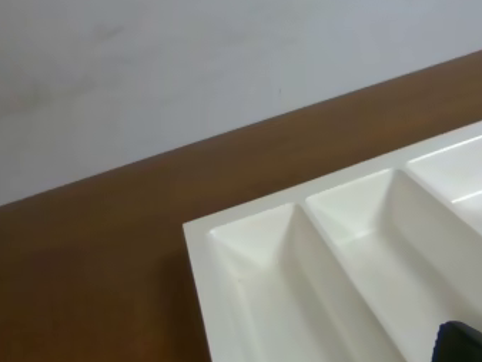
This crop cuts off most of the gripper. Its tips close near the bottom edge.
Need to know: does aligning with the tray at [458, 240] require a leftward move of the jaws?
no

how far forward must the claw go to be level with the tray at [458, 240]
17.6 cm along the approach axis.

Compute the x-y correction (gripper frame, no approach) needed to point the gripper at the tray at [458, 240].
Go 15.3 cm to the right and 8.7 cm down.

